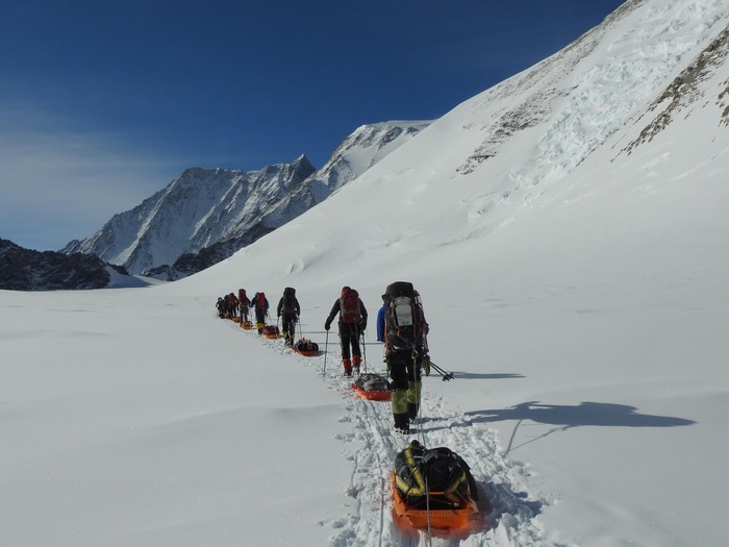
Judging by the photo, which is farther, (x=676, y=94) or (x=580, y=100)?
(x=580, y=100)

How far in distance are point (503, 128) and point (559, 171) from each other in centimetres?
1868

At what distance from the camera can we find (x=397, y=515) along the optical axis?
3795mm

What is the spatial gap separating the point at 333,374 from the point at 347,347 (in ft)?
2.01

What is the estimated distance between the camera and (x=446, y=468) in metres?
3.86

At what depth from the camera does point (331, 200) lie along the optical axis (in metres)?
74.8

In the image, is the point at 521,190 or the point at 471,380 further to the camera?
the point at 521,190

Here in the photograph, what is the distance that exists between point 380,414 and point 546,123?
62.8 m

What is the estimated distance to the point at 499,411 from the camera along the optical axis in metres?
6.29

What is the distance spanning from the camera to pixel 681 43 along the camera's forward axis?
4747 centimetres

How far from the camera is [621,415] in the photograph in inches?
214

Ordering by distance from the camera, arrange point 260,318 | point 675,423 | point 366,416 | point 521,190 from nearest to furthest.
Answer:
1. point 675,423
2. point 366,416
3. point 260,318
4. point 521,190

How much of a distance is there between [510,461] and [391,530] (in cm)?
164

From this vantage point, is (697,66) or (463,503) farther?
(697,66)

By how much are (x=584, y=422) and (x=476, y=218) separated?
157 feet

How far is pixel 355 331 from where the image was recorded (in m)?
9.40

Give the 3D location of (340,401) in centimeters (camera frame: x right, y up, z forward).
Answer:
(-36, -191, 706)

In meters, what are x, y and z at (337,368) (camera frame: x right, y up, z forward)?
(-0.57, -2.05, 10.25)

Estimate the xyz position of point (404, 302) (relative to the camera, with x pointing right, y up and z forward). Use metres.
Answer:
(0.50, -0.36, 5.88)

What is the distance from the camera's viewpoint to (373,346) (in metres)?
13.2

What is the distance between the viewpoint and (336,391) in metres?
7.89

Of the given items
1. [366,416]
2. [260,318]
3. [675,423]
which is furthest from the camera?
[260,318]

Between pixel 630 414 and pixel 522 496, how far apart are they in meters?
2.30
